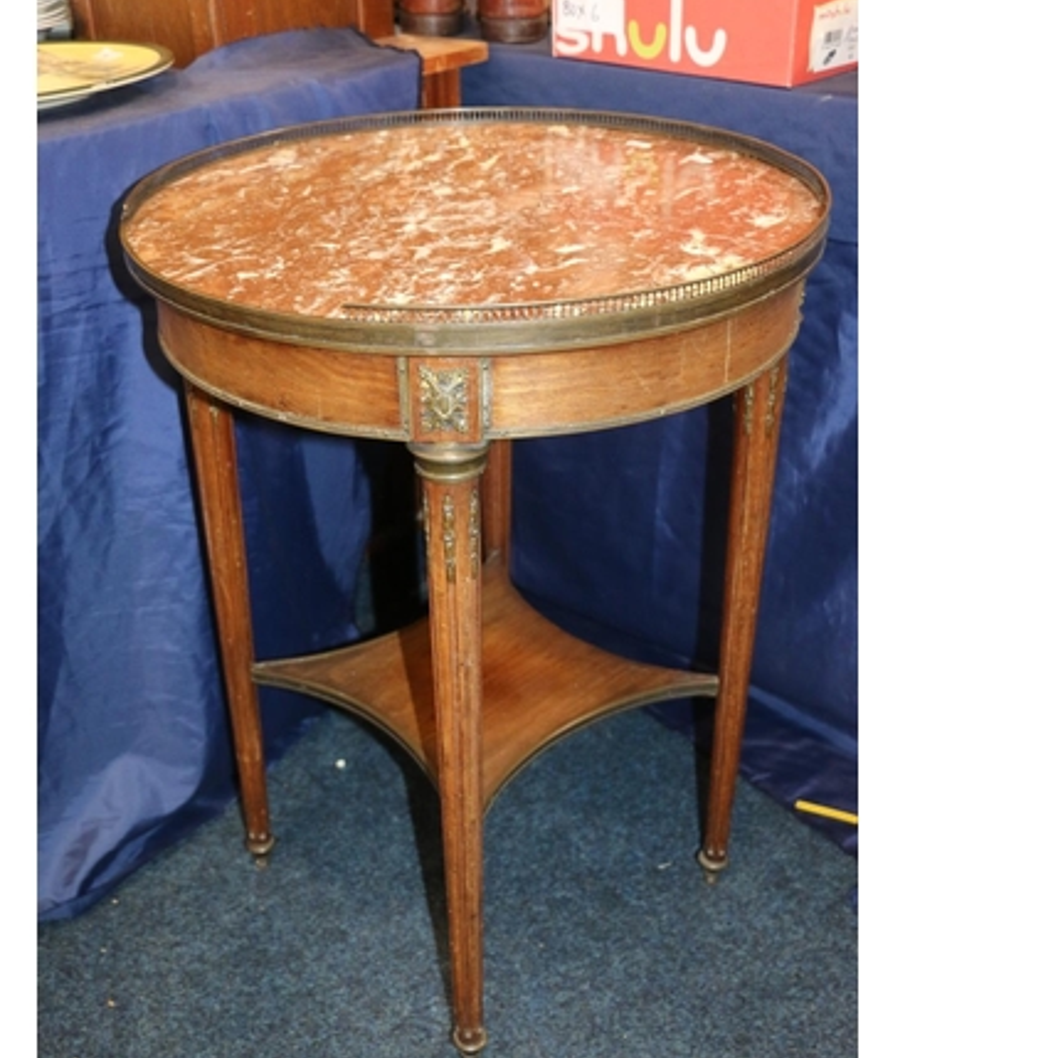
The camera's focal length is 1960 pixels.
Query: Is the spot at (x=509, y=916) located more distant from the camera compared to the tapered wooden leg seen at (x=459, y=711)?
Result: yes
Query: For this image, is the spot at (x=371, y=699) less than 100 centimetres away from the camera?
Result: no
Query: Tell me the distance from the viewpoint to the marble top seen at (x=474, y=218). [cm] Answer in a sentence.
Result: Along the camera's viewing axis, the marble top seen at (x=474, y=218) is 172.5 centimetres out.
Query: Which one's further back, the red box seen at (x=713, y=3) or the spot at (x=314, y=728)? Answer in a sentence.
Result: Measured from the camera, the farther of the red box seen at (x=713, y=3) and the spot at (x=314, y=728) is the spot at (x=314, y=728).
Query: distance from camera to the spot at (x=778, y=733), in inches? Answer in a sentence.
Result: The range from the camera to the spot at (x=778, y=733) is 88.3 inches.
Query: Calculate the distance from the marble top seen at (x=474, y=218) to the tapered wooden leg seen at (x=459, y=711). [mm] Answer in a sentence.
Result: The distance of the marble top seen at (x=474, y=218) from the tapered wooden leg seen at (x=459, y=711) is about 431 millimetres.
